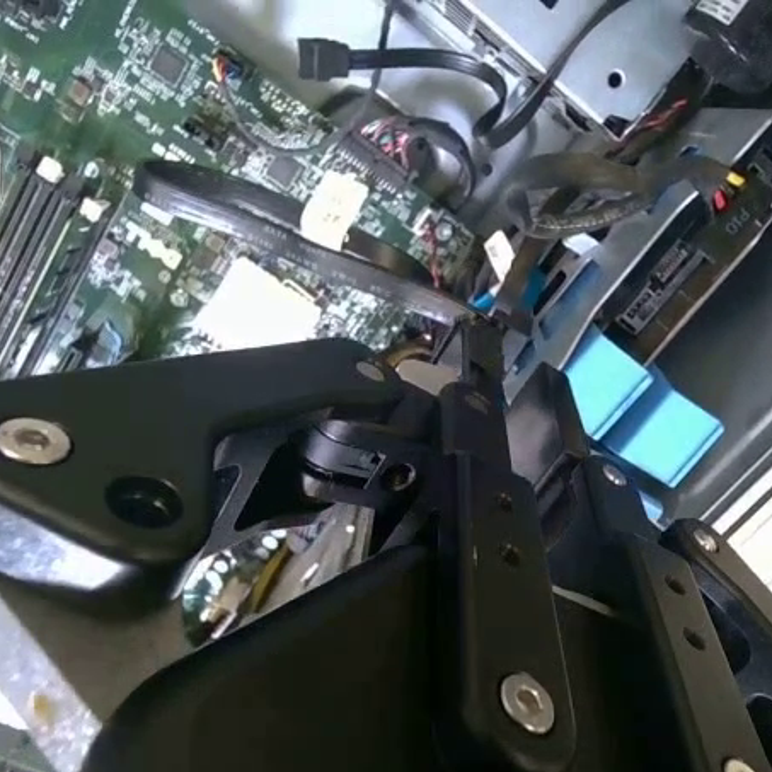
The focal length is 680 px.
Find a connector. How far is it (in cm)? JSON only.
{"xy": [322, 58], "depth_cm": 25.0}
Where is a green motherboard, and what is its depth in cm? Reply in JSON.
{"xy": [96, 86], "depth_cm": 27.6}
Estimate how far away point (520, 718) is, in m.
0.062
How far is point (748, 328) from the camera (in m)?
0.254
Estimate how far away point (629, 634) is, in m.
0.084
